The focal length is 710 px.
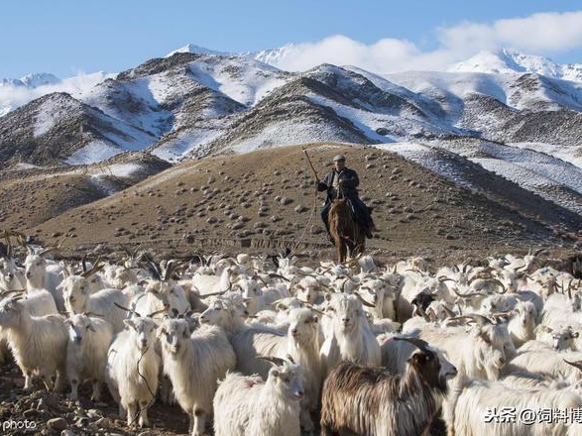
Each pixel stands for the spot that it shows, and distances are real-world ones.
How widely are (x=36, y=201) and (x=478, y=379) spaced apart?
2318 inches

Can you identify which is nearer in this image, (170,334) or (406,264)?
(170,334)

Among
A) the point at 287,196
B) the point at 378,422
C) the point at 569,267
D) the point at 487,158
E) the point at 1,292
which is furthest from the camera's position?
the point at 487,158

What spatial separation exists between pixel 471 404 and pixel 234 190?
134ft

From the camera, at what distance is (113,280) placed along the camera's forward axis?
15946 mm

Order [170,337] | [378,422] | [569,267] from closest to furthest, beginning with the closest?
[378,422]
[170,337]
[569,267]

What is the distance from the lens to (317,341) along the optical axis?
879 centimetres

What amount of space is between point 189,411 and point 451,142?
74.0 m

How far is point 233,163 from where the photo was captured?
53817mm

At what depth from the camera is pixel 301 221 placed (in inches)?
1551

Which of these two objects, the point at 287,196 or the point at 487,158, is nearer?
the point at 287,196

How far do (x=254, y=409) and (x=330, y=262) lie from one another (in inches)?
526

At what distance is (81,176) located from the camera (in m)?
69.3

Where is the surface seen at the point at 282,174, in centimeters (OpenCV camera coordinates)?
(-61, -294, 4813)

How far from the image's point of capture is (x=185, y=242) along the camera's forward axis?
3642 cm

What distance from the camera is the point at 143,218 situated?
148ft

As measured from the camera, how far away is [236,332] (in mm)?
9834

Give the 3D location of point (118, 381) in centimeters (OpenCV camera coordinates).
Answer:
(-220, 209, 902)

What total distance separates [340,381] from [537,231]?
120ft

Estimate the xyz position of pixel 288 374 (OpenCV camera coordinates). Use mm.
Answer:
(-30, 1557, 7032)

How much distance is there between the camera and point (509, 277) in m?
14.8

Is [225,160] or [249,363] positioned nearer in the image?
[249,363]

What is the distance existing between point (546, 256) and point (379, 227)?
12247 millimetres
